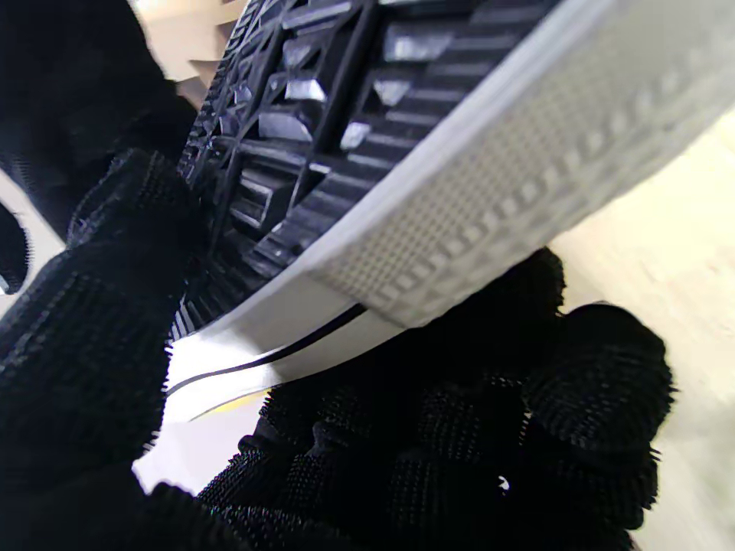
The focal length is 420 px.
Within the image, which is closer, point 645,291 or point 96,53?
point 96,53

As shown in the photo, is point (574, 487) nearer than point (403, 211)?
No

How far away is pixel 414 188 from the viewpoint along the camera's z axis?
6.0 cm

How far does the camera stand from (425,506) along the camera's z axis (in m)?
0.089

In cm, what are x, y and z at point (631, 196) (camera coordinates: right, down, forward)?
(14.3, -4.3, 25.2)

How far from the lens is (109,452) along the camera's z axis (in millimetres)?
56

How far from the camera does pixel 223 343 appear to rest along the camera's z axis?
0.291 feet

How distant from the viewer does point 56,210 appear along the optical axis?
177 mm

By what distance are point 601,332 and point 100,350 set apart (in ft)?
0.299

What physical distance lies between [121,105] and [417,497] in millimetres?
194

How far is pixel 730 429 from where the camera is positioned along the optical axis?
263mm

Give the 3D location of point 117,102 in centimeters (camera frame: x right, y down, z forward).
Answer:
(-11.1, -7.7, 17.5)

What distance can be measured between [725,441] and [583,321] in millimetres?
257

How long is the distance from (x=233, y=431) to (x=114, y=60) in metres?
0.441

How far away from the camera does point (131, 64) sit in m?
0.174

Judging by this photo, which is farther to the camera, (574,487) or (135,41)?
(135,41)

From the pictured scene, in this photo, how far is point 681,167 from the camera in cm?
21.9
